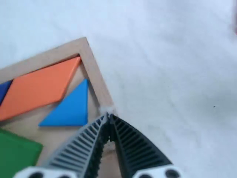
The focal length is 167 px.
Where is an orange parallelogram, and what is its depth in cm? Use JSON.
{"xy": [41, 87], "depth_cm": 14.1}
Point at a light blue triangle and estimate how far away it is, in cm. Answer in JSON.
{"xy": [72, 107], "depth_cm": 14.3}
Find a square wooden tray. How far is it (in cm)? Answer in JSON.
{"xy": [94, 70], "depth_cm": 14.5}
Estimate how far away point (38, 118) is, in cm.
14.8
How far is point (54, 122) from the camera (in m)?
0.14
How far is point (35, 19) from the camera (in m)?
0.14
